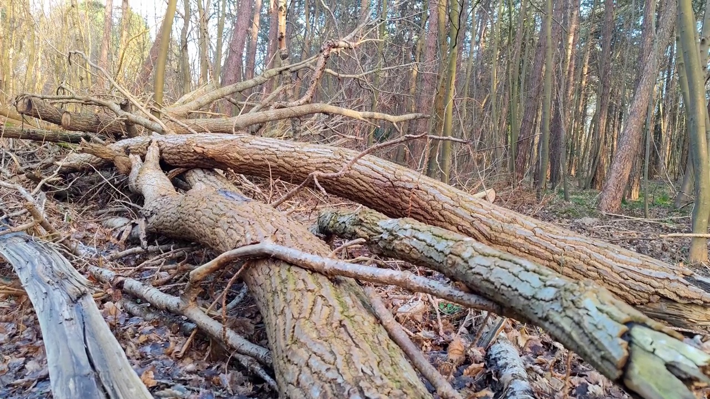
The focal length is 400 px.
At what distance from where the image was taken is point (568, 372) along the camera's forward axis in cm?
170

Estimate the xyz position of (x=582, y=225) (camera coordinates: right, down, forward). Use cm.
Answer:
(373, 42, 656)

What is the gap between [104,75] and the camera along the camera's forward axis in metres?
6.25

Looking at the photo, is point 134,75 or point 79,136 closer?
point 79,136

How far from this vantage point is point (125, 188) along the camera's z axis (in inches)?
215

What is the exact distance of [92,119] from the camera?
5.95 m

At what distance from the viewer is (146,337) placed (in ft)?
8.69

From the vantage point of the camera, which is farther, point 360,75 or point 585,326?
point 360,75

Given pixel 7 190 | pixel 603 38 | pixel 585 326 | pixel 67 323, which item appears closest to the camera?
pixel 585 326

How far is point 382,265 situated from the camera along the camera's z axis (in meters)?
3.45

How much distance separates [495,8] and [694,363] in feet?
52.9

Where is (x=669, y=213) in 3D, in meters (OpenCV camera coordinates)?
(6.27, 0.27, 7.97)

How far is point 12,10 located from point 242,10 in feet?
16.3

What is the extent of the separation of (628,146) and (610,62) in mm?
7331

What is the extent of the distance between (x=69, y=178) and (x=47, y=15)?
6376 mm

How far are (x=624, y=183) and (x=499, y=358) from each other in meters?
8.41

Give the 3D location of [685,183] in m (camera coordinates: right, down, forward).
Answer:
(7.62, -0.36, 9.21)

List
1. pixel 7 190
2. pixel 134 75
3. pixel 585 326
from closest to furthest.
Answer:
pixel 585 326
pixel 7 190
pixel 134 75

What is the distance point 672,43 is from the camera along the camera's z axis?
528 inches

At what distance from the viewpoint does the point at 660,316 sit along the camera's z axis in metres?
2.59

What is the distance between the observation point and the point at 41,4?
30.2 feet

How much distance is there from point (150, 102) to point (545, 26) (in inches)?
354

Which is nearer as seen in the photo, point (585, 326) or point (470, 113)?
point (585, 326)
